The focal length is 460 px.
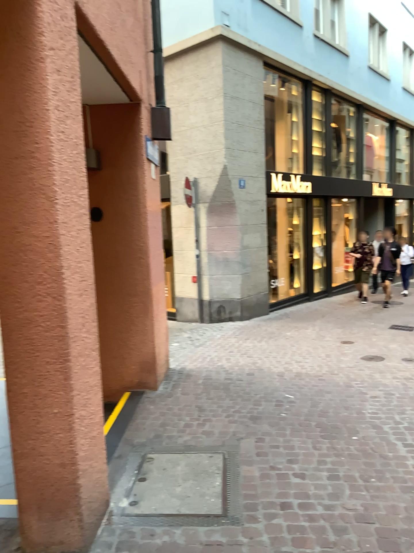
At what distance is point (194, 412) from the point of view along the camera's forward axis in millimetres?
3879

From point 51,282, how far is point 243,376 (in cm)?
326

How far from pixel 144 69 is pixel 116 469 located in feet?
11.7

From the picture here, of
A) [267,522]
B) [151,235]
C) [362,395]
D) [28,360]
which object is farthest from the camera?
[151,235]

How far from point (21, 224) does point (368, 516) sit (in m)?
2.21

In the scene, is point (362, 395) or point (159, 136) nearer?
point (362, 395)

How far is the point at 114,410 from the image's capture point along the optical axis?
377cm

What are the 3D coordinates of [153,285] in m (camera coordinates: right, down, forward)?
(-0.54, 0.15, 4.71)

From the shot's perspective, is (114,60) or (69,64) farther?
(114,60)

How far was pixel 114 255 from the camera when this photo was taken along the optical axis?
4332 mm

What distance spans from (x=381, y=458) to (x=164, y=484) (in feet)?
4.65

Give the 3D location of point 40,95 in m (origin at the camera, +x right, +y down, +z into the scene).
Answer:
(-0.67, -0.71, 1.87)

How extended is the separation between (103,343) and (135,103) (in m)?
2.24

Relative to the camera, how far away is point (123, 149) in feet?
14.0

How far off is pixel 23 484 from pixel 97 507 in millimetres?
381

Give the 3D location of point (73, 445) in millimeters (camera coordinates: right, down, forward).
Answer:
(-604, 793, 2090)

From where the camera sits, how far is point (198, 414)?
383cm

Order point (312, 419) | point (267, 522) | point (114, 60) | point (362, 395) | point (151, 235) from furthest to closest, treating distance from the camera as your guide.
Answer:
point (151, 235) → point (362, 395) → point (312, 419) → point (114, 60) → point (267, 522)

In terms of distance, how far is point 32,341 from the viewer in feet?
6.52

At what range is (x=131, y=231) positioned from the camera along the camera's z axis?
445 centimetres

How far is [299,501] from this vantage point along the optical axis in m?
2.51

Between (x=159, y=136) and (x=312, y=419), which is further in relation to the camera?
(x=159, y=136)

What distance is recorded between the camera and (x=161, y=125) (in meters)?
4.78
